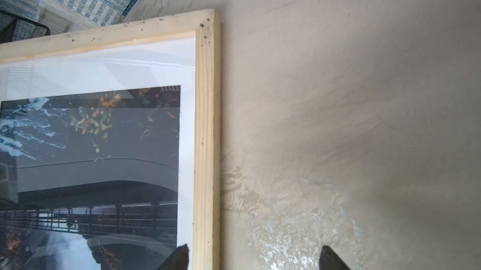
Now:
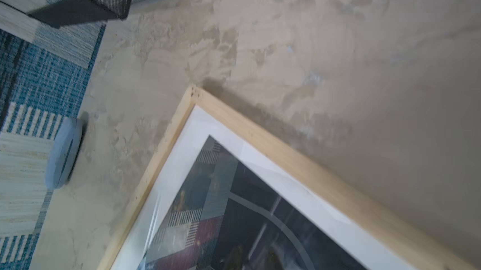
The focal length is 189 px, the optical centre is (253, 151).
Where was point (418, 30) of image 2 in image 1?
[181, 10]
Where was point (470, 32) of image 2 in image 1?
out of view
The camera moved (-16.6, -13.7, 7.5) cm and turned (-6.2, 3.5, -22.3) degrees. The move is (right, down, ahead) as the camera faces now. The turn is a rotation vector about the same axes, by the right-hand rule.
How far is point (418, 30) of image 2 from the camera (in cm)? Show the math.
Same point in image 1: (181, 10)
Lens distortion: small, but non-square pixels can throw off triangulation
Depth by eye ≈ 15.4 cm
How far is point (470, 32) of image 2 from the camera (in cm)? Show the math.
Same point in image 1: out of view, so can't triangulate
Depth by eye ≈ 13.8 cm
